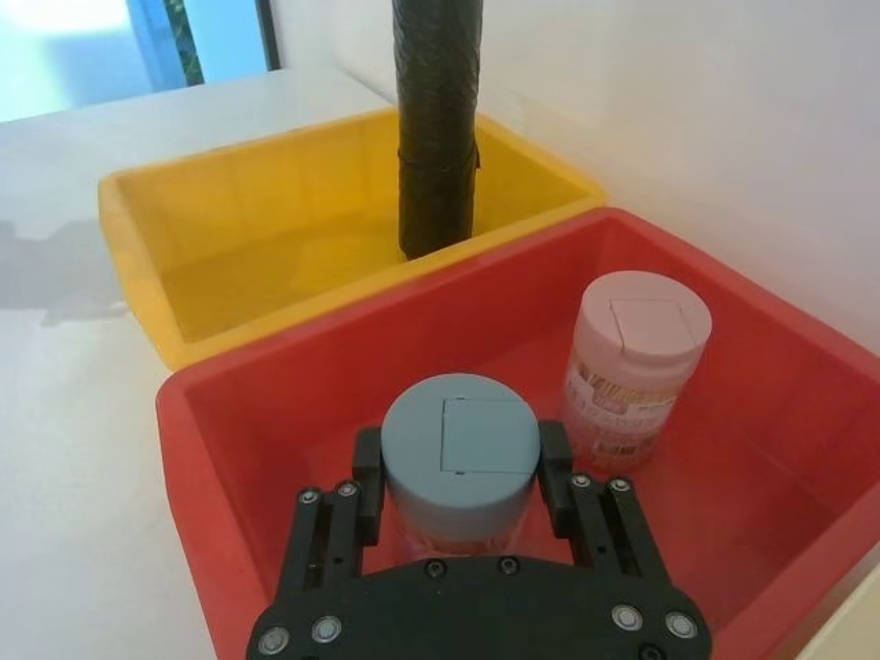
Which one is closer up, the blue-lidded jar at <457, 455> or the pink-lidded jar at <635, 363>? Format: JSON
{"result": "blue-lidded jar"}

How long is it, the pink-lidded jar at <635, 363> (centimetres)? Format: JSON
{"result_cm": 8.2}

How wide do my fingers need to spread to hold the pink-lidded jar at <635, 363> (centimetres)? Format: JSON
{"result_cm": 4.5}

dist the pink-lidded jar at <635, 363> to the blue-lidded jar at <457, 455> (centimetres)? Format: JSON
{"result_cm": 7.8}

